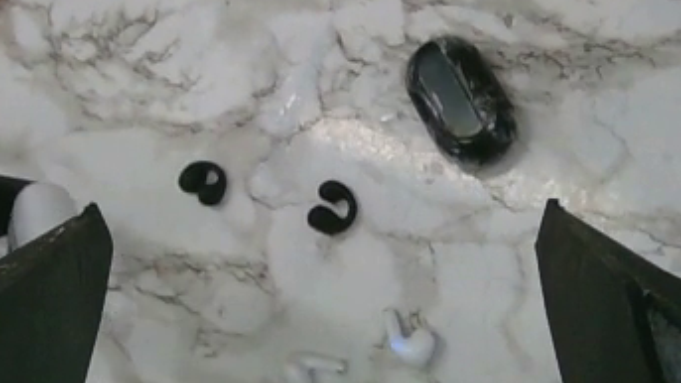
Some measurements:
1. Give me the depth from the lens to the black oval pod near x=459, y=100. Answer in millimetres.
354 millimetres
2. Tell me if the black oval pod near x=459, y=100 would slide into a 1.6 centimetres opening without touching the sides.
no
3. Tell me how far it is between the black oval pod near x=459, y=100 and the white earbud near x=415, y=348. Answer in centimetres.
11.3 centimetres
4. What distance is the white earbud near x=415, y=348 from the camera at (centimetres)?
34.8 centimetres
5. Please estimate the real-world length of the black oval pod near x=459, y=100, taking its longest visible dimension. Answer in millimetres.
63 millimetres
